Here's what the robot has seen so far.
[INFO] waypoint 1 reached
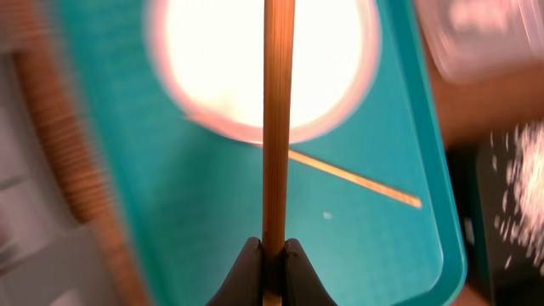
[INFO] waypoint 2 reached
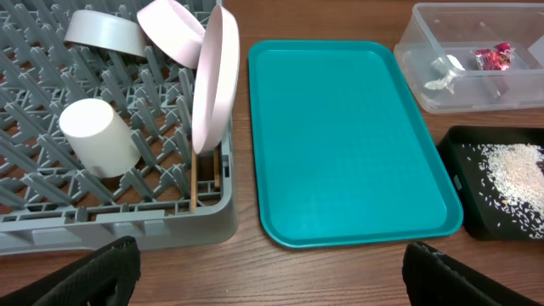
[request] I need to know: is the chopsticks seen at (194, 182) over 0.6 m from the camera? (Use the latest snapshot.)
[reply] nope
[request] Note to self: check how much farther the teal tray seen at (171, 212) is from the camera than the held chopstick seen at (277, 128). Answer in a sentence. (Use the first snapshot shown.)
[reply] My estimate is 0.181 m.
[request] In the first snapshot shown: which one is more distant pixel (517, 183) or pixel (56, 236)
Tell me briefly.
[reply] Pixel (517, 183), by depth.
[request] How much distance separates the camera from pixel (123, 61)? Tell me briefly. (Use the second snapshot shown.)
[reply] Close to 0.454 m.
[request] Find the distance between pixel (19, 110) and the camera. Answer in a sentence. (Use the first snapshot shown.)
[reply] Its depth is about 0.211 m.
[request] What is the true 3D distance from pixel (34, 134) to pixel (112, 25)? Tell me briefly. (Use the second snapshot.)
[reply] About 0.204 m, straight-line.
